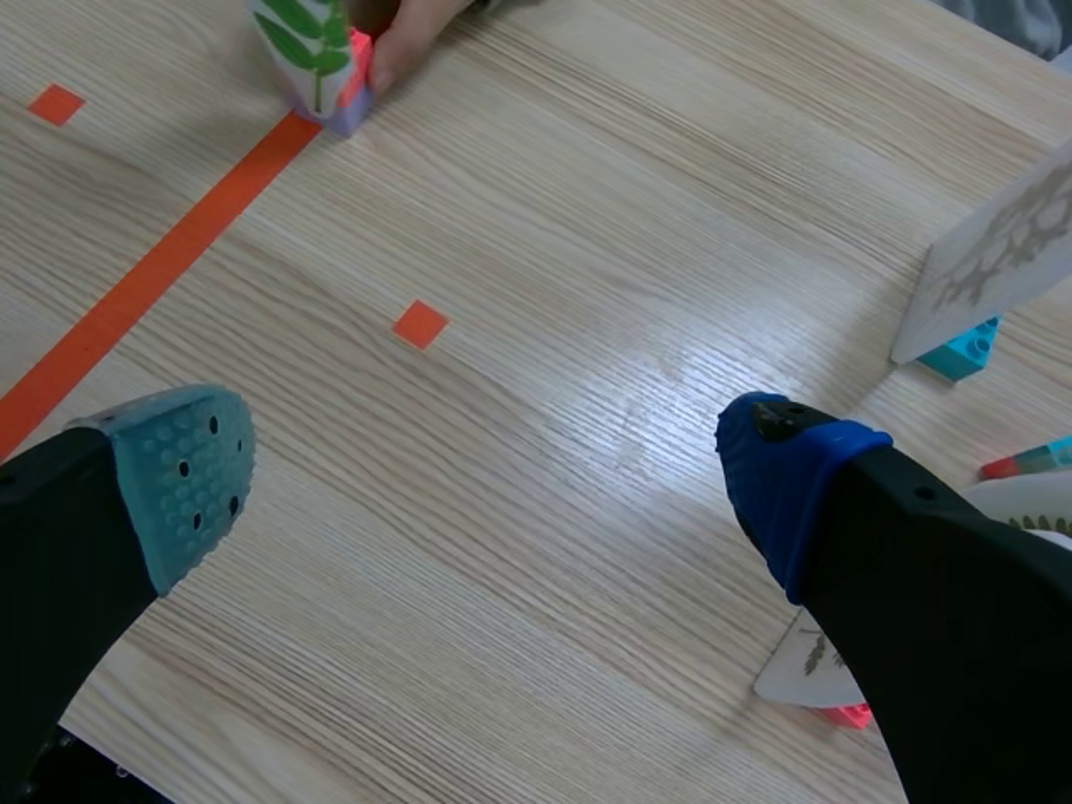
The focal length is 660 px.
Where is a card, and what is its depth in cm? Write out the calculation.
Pixel: (307, 39)
Edge pixels: (283, 74), (368, 34)
Size in pixels = sqrt((368 - 283)^2 + (74 - 34)^2) = 94 px
Real size: about 4.5 cm
Distance = focal length * real size / size in pixels = 660 * 4.5 / 94 = 31.6 cm
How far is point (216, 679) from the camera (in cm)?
24.9
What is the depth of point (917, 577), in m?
0.08
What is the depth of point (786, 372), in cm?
33.1
